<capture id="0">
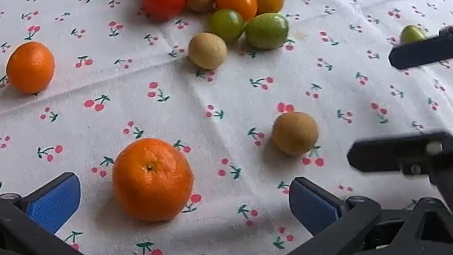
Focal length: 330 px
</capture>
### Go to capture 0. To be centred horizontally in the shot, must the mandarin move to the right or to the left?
right

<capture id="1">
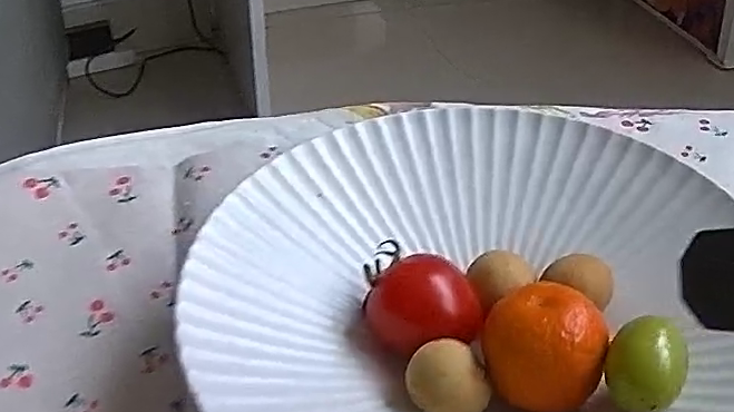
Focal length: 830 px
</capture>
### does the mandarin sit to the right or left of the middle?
right

